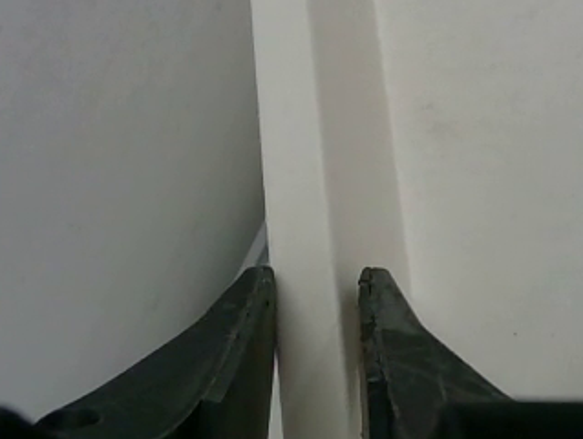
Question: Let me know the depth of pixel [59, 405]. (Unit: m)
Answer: 0.46 metres

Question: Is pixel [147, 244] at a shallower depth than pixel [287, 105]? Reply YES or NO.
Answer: NO

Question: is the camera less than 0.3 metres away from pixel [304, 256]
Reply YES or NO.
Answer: YES

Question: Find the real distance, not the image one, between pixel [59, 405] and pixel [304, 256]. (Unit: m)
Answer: 0.37 metres

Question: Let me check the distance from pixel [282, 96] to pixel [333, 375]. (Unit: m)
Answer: 0.06 metres

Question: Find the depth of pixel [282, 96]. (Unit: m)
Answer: 0.15 metres

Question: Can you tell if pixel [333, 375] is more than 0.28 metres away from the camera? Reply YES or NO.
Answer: NO

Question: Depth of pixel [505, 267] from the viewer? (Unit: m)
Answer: 0.15 metres

